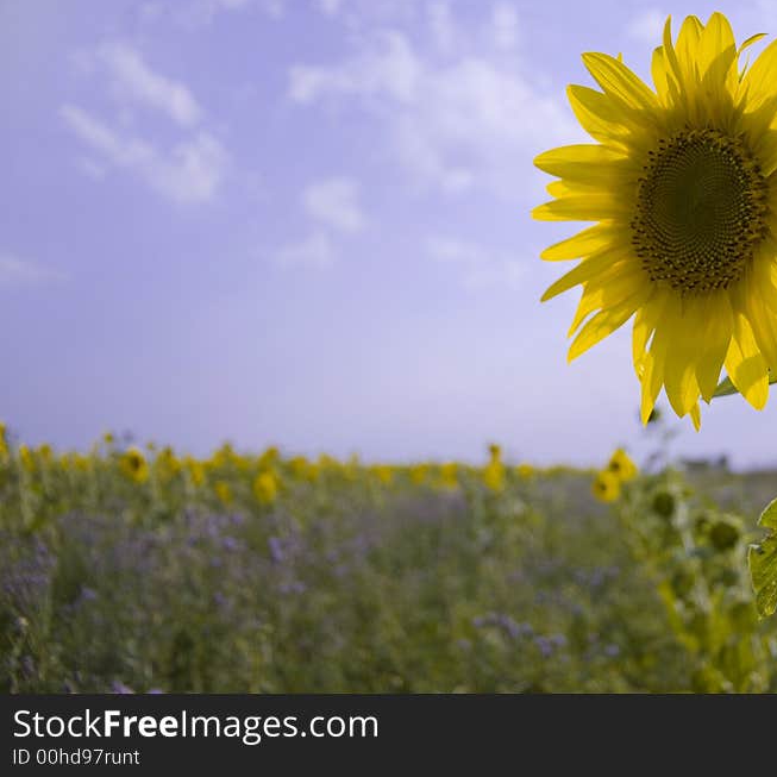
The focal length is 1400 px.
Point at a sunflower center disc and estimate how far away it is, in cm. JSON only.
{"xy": [699, 211], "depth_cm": 74.5}
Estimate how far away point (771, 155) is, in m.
0.711
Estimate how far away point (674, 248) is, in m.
0.746
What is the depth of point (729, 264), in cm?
73.8
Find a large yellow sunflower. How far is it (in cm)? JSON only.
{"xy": [705, 213], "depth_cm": 74.3}
